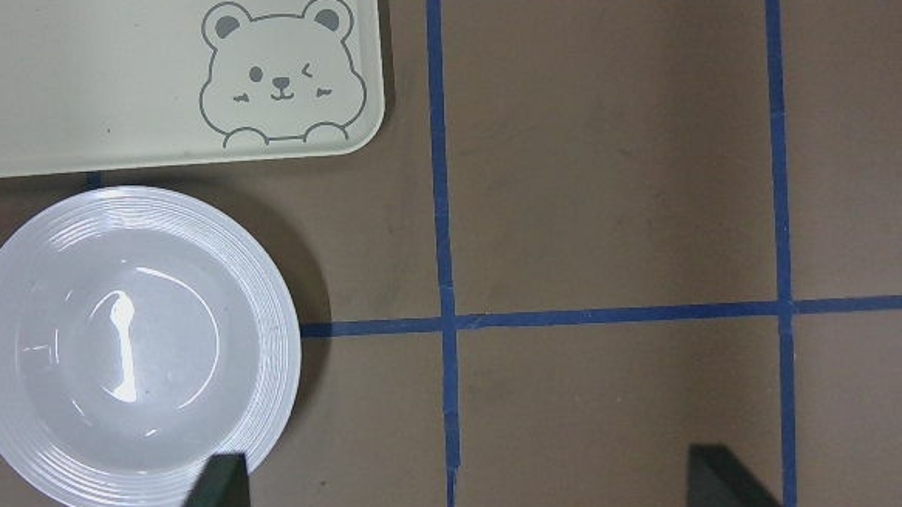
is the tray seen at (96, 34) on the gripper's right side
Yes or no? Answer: no
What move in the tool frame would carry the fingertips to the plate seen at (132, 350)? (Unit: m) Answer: left 0.208, then down 0.075, then forward 0.337
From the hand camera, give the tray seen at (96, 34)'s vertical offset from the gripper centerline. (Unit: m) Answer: up 0.145
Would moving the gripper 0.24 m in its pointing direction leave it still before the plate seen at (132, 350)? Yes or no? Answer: yes
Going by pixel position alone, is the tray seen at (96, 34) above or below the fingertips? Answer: above
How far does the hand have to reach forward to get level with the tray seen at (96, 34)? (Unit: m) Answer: 0.352
